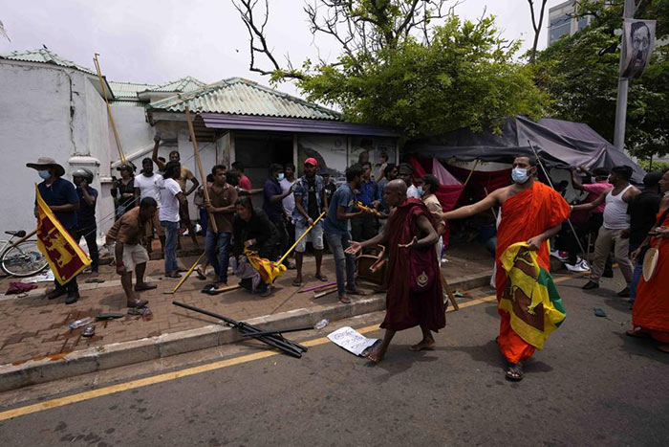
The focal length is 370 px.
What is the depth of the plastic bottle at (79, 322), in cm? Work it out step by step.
Edge pixels: (68, 327), (94, 318)
Actual span ≈ 31.1 cm
Span in the image = √((94 − 68)² + (327 − 318)²) = 28 px
Depth = focal length × actual span ÷ span in the image = 370 × 31.1 ÷ 28 = 411.0 cm
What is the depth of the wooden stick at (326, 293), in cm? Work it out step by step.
Edge pixels: (313, 297), (337, 289)
Actual span ≈ 36.6 cm
Span in the image = √((337 − 313)² + (297 − 289)²) = 25 px
Depth = focal length × actual span ÷ span in the image = 370 × 36.6 ÷ 25 = 541.7 cm
